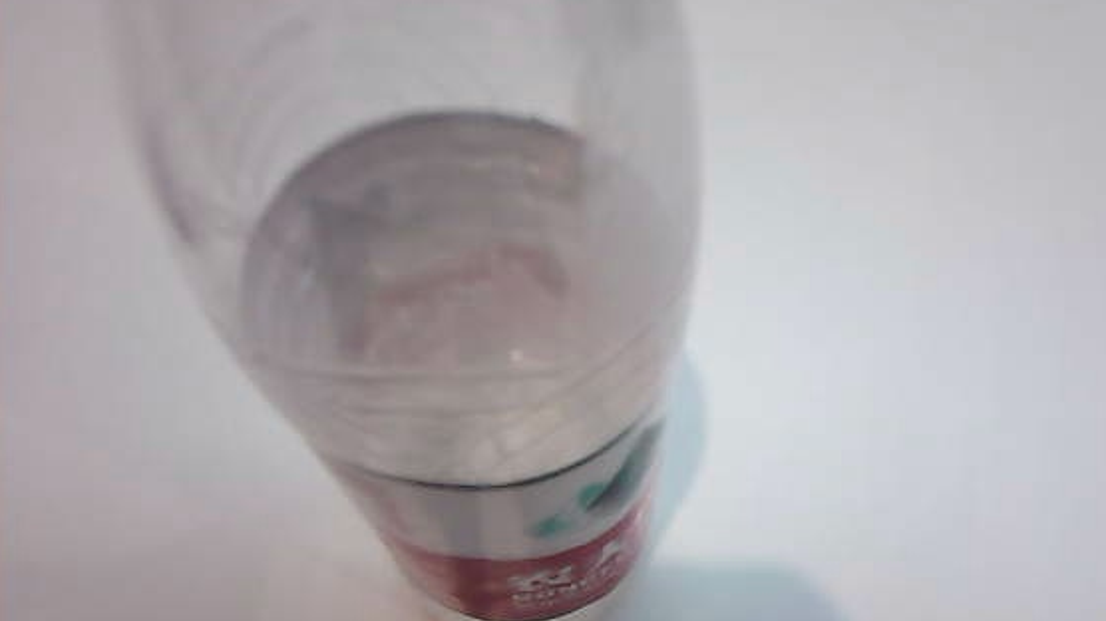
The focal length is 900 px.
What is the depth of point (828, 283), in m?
0.278
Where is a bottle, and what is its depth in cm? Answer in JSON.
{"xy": [408, 74], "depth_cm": 30.8}
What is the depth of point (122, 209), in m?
0.281
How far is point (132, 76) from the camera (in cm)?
30.3
